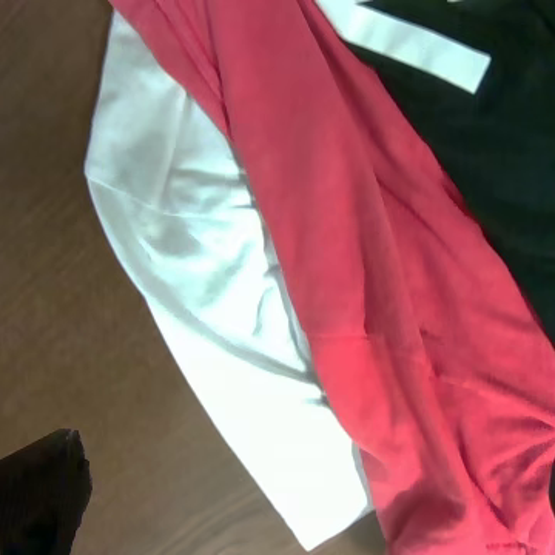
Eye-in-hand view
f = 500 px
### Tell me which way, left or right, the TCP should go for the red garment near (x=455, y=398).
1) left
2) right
2)

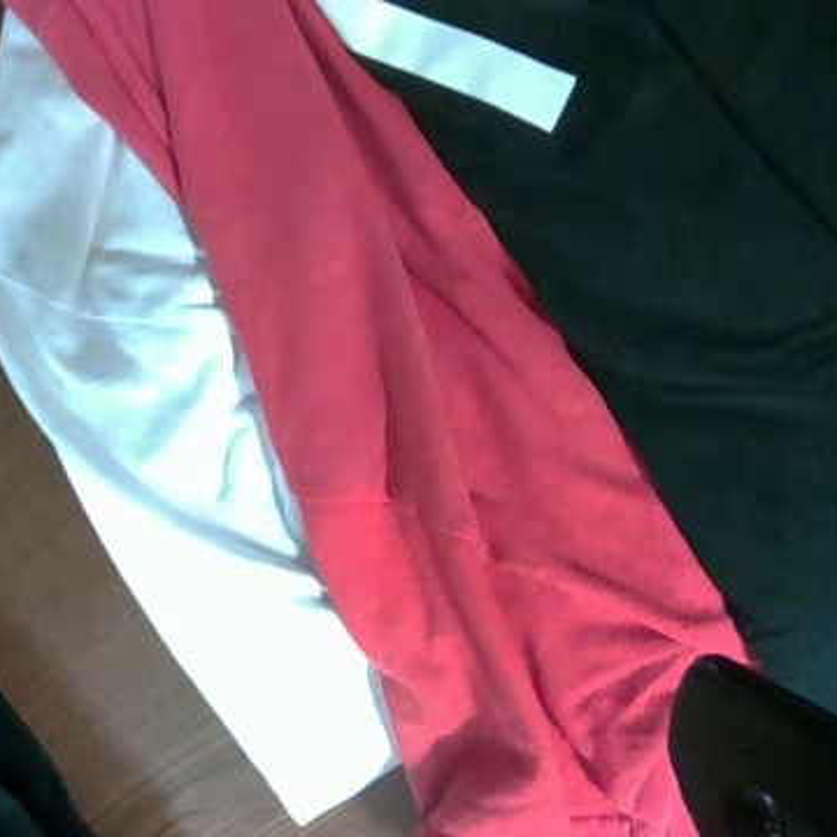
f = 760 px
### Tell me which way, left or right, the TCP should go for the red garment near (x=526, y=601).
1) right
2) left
1)

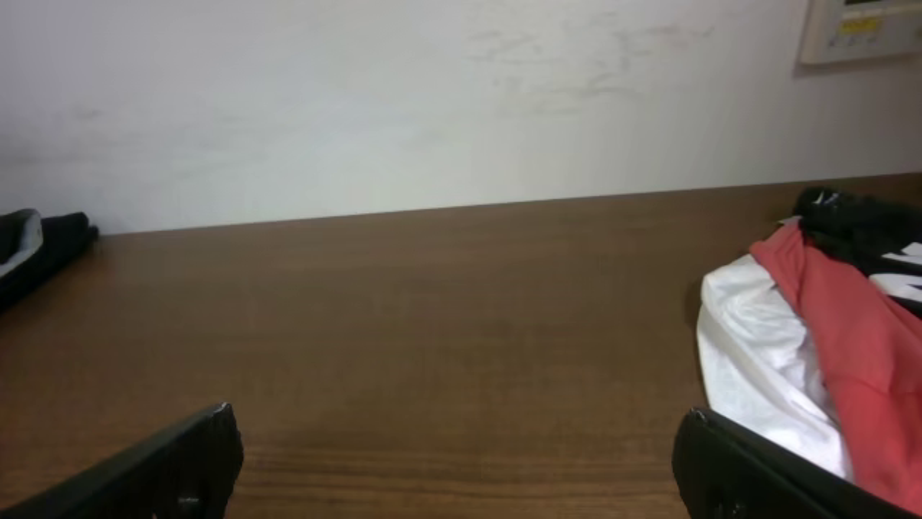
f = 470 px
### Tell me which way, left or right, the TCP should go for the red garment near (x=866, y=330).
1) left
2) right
2)

